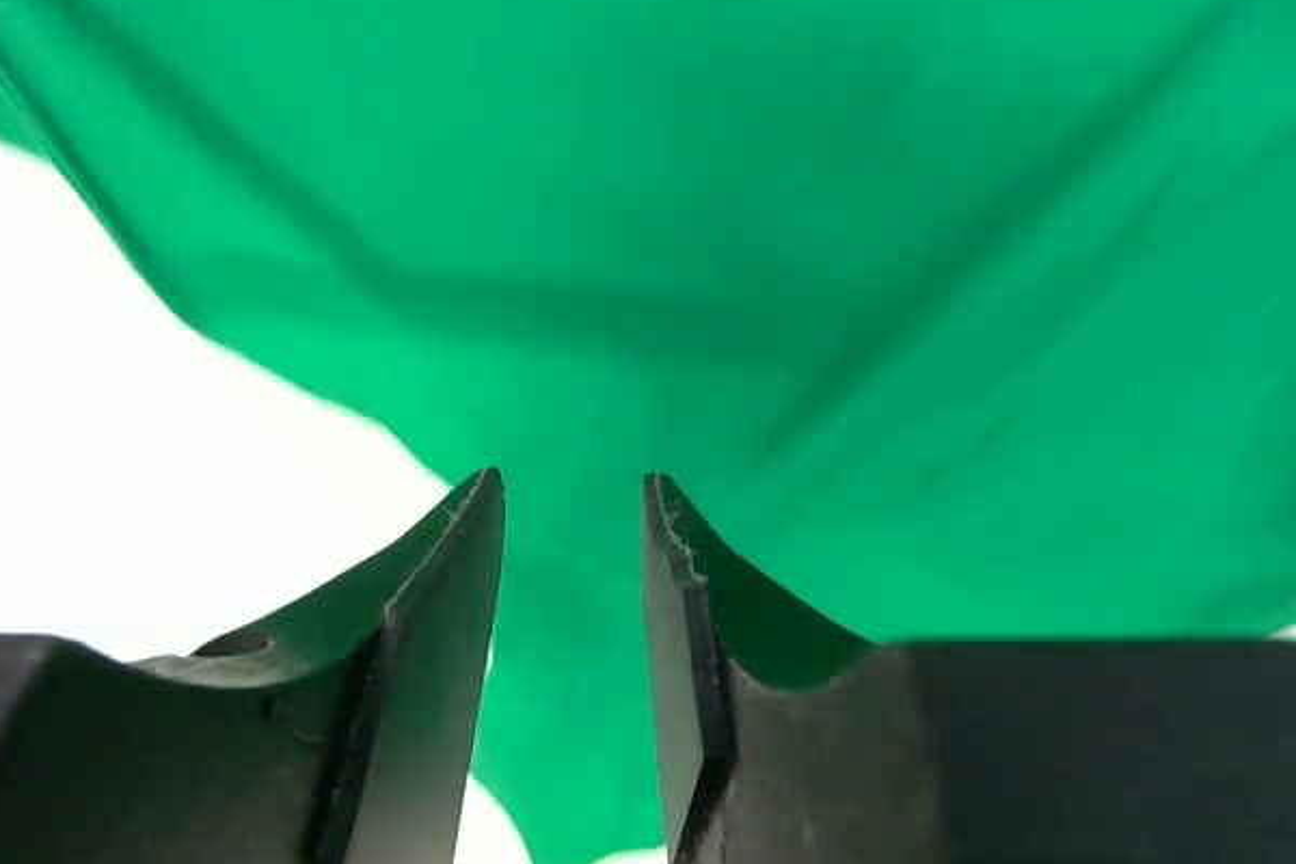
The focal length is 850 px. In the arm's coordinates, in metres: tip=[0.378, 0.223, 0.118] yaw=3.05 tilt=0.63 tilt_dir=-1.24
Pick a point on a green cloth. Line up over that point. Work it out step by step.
Green cloth: pixel (847, 197)
Where the gripper would land: (687, 346)
Error right in the image ≈ 0.040 m
Error up in the image ≈ 0.043 m
Image right, in the arm's axes = (cos(yaw), sin(yaw)) = (cos(3.05), sin(3.05)) = (-0.996, 0.091)
Image up, in the arm's axes = (-sin(yaw), cos(yaw)) = (-0.091, -0.996)
Move = error right · image right + error up · image up = 0.040 · (-0.996, 0.091) + 0.043 · (-0.091, -0.996) = (-0.044, -0.039) m
Target = tip + move = (0.378, 0.223) + (-0.044, -0.039) = (0.334, 0.184) m
Distance to move = √((-0.044)² + (-0.039)²) = 0.059 m
Lined up already (within 0.02 m)? 0.059 ≥ 0.02, so no
